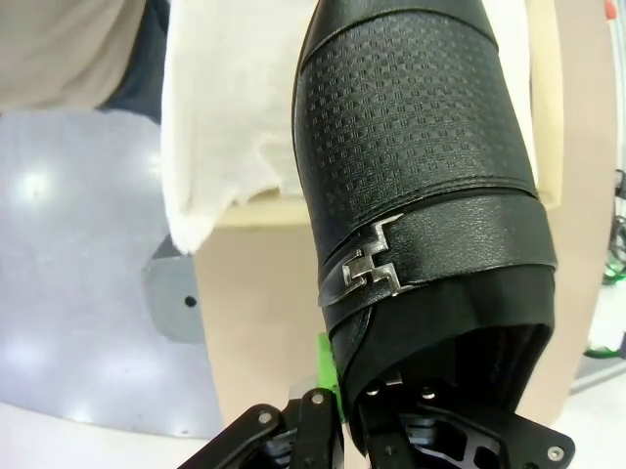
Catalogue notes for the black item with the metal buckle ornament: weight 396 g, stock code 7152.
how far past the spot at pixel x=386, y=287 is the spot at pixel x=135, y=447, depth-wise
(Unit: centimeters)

148.0

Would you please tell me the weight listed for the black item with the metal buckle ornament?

396 g

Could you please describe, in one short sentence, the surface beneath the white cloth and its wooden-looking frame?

They are on a plain beige or tan surface.

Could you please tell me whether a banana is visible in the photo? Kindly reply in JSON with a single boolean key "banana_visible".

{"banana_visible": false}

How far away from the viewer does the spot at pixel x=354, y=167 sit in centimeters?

11.0

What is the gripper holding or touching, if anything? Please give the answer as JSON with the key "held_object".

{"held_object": "black shoe"}

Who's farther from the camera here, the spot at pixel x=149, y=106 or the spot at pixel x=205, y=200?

spot at pixel x=149, y=106

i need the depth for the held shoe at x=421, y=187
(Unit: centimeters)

9.8

